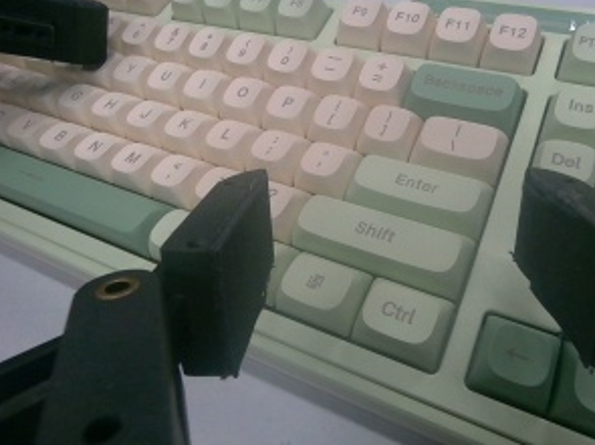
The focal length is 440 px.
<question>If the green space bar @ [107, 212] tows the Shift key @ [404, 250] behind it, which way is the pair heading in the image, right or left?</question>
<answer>left</answer>
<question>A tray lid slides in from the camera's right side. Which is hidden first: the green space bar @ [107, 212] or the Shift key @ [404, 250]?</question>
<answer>the Shift key</answer>
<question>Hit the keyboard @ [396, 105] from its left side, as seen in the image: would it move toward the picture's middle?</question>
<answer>no</answer>
